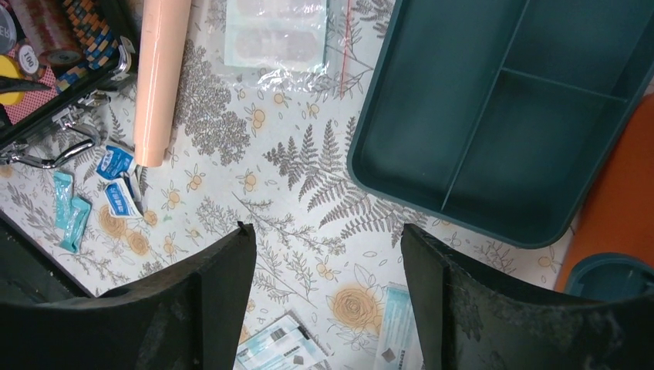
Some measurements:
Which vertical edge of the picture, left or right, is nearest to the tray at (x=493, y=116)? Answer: right
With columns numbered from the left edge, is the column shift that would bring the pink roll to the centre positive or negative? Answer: positive
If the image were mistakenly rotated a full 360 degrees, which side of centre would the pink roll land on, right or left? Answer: left
